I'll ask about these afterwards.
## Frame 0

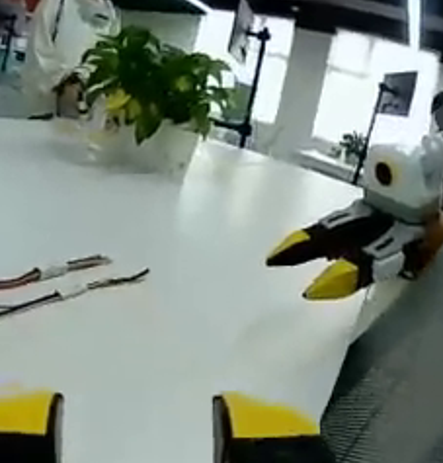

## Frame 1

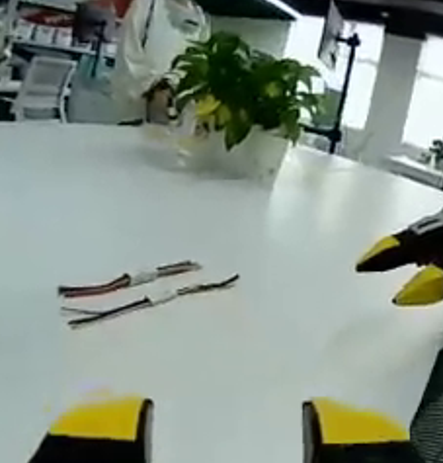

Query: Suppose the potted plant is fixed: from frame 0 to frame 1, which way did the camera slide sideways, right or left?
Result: left
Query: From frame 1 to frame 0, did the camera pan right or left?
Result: right
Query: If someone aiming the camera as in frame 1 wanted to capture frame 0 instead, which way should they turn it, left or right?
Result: right
